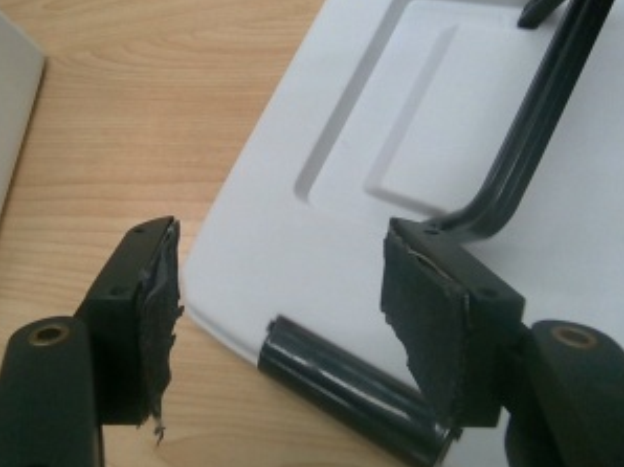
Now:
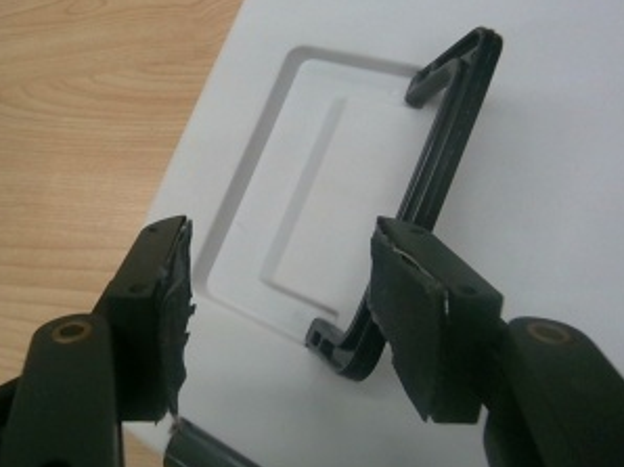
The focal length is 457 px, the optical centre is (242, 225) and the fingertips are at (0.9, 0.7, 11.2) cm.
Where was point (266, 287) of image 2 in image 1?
[371, 197]
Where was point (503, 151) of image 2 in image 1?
out of view
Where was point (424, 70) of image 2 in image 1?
out of view
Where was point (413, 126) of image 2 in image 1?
[527, 46]
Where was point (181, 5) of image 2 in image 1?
out of view
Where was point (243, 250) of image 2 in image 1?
[347, 165]
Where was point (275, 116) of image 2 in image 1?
[382, 47]
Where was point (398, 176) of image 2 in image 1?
[512, 92]
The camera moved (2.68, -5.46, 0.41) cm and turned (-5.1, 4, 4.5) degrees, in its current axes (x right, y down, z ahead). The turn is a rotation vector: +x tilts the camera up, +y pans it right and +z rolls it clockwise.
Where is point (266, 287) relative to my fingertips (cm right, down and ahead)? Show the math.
Match in image 1: (371, 197)
Lens distortion: small
With the camera's turn undone = (371, 197) rotated by (5.1, -4, -4.5) degrees = (334, 148)
Disparity in y = 148 - 287 = -139 px
Pixels from centre = 148 - 225 = -77 px
Depth = (focal length * move down - pixels from centre * move ahead) / disparity = (457 * (-5.46) - (-77) * 0.41) / (-139) = (-2495.22 - (-31.57)) / (-139) = -2463.65 / (-139) = 17.7 cm
Right of the camera = (x - centre x) * depth / focal length = (266 - 242) * 17.7 / 457 = 0.9 cm
Down from the camera = (y - centre y) * depth / focal length = (287 - 225) * 17.7 / 457 = 2.4 cm
From the fingertips = (right, down, depth) - fingertips = (0.9, 2.4, 17.7) - (0.9, 0.7, 11.2) = (0.0, 1.7, 6.5) cm
If I closed now, would that point be between the fingertips? no
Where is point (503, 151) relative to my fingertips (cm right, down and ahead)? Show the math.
Match in image 1: out of view, so can't triangulate
Depth by eye: about 15.2 cm
Right of the camera = (x - centre x) * depth / focal length = (503 - 242) * 15.2 / 457 = 8.7 cm
Down from the camera = (y - centre y) * depth / focal length = (151 - 225) * 15.2 / 457 = -2.5 cm
From the fingertips = (right, down, depth) - fingertips = (8.7, -2.5, 15.2) - (0.9, 0.7, 11.2) = (7.8, -3.2, 4.0) cm
If I closed now, would that point be between the fingertips? no
